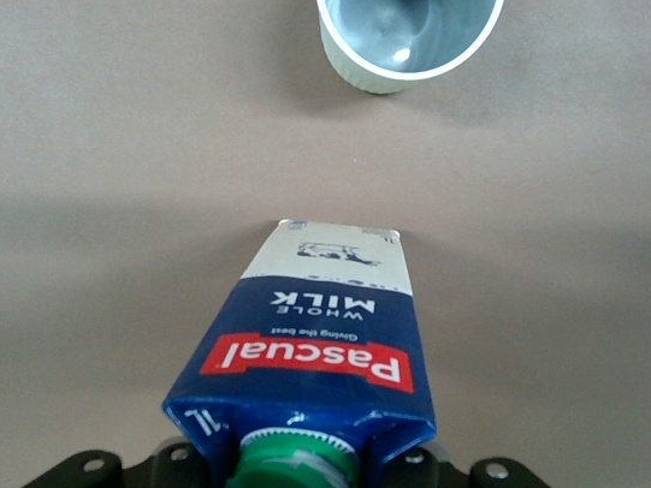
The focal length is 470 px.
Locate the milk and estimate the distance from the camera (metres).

x=312, y=349, 0.127 meters

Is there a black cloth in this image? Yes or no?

no

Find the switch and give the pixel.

no switch in view

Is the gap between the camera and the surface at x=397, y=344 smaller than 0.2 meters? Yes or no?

yes

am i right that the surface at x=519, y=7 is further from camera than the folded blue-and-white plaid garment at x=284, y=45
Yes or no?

no folded blue-and-white plaid garment visible

